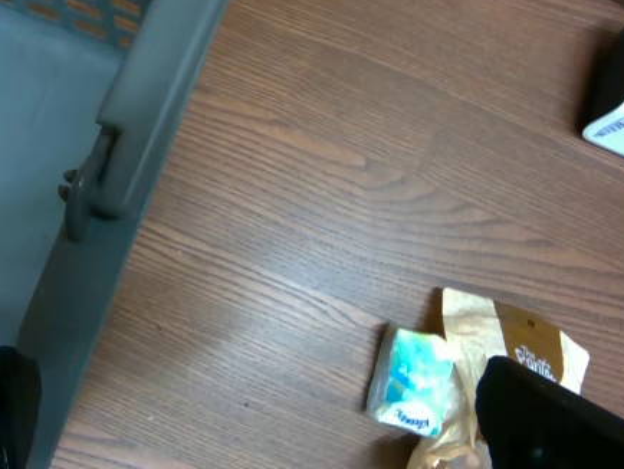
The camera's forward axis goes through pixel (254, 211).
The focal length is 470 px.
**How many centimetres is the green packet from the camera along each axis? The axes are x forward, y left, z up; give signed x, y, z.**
34.8, -12.0, -13.9

